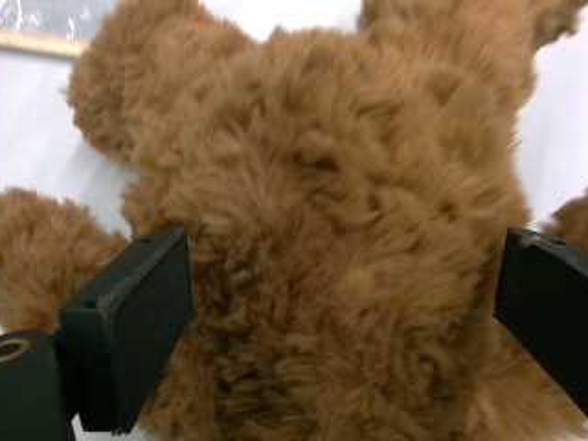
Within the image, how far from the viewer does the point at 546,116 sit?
0.23 m

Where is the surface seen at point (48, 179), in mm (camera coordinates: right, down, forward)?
(-135, -23, 223)

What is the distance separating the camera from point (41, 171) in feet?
0.74

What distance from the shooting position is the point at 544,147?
219mm

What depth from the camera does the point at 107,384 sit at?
0.06 meters

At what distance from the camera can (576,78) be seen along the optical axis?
0.764ft

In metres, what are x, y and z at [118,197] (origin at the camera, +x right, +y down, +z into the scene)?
(-0.094, -0.012, 0.218)

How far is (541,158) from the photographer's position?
21.7 cm

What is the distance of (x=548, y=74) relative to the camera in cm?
23.4

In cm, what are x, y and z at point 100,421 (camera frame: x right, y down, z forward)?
(-3.1, 3.2, 6.5)

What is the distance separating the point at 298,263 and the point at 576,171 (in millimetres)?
200

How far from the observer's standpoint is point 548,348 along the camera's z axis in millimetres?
76

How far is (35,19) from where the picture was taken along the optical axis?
0.844ft
